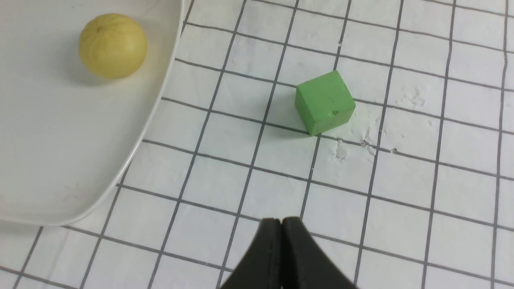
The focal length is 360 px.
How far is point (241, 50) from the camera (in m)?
0.34
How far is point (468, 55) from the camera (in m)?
0.33
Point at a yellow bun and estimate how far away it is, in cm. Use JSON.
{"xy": [113, 45], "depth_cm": 28.8}
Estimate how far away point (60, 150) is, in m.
0.30
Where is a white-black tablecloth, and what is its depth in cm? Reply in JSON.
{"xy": [421, 200], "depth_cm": 29.1}
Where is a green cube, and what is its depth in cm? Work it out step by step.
Pixel: (324, 102)
Edge pixels: (299, 114), (349, 92)
Size in the image = sqrt((349 - 299)^2 + (114 - 92)^2) = 55 px
Real size: about 4.6 cm
Distance = focal length * real size / size in the image = 360 * 4.6 / 55 = 30.1 cm
